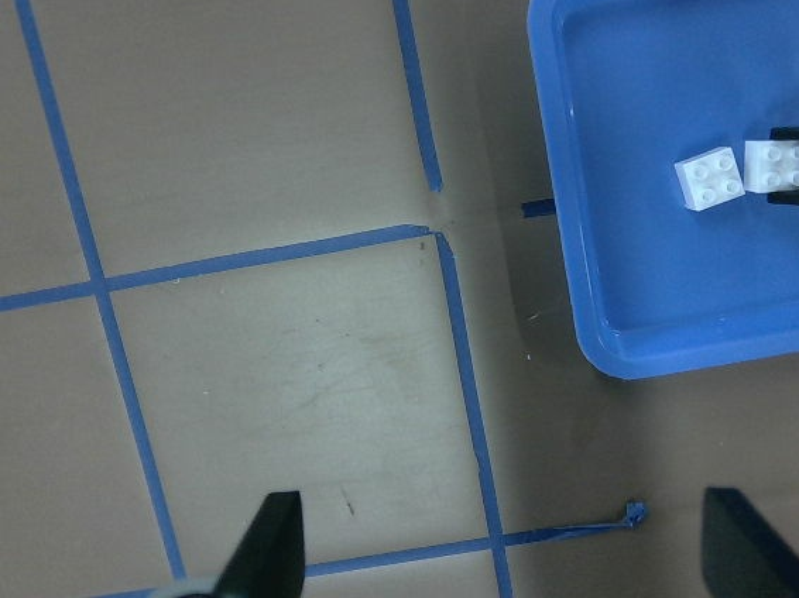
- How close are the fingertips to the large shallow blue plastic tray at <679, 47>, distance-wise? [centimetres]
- Approx. 35.0 cm.
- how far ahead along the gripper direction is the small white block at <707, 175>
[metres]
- Approx. 0.266 m.
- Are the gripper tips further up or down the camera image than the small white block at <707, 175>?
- Down.
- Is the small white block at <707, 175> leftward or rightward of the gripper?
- Right.
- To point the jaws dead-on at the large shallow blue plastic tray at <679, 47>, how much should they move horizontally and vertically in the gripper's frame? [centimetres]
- Right by 12.9 cm and up by 16.5 cm.
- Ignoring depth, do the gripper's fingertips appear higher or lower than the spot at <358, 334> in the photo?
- Lower.
